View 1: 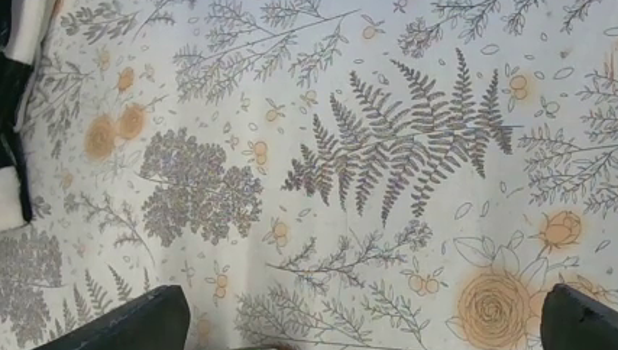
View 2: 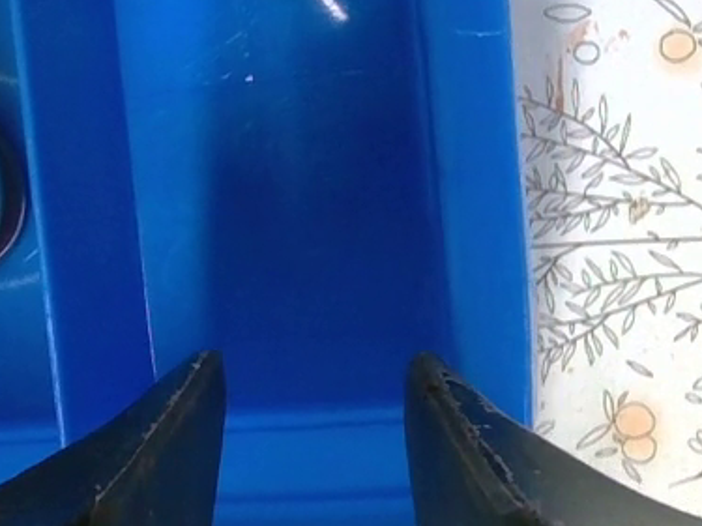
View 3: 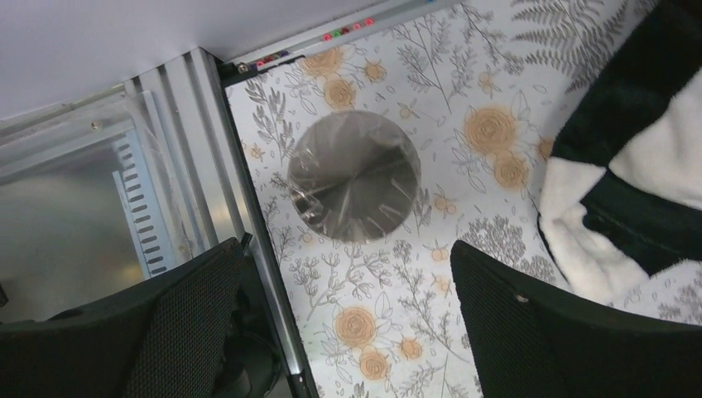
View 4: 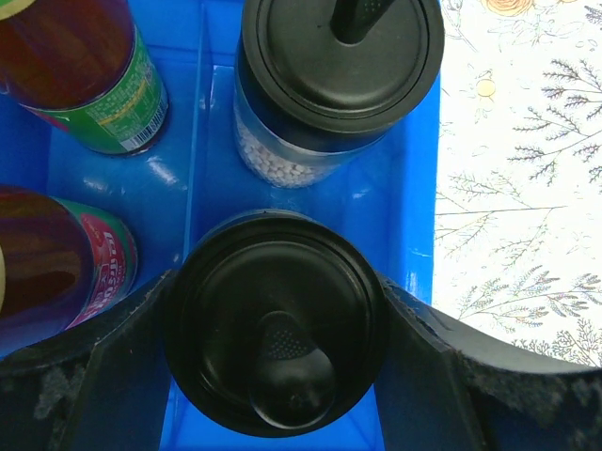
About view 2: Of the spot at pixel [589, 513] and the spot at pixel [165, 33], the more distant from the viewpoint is the spot at pixel [165, 33].
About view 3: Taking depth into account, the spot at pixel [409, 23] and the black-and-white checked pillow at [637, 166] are 22.2 cm apart.
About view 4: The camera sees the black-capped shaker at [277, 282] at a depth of 10.8 cm.
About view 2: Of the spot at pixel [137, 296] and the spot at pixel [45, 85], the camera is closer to the spot at pixel [45, 85].
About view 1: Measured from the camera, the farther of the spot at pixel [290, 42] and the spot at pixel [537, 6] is the spot at pixel [290, 42].
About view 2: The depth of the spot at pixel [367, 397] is 21.6 cm.
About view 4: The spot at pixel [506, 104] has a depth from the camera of 25.5 cm.
